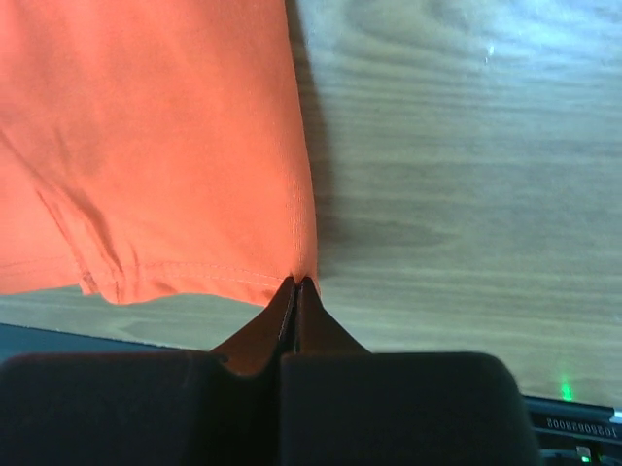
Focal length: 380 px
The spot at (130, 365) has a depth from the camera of three centimetres.
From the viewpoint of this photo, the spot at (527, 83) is ten centimetres away.
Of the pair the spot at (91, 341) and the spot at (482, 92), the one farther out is the spot at (91, 341).
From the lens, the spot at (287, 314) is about ten centimetres away.
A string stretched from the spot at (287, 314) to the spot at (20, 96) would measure twelve centimetres.
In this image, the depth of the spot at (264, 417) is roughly five centimetres.
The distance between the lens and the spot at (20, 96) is thirteen centimetres.
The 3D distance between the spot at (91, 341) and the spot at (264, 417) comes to twenty-seven centimetres.
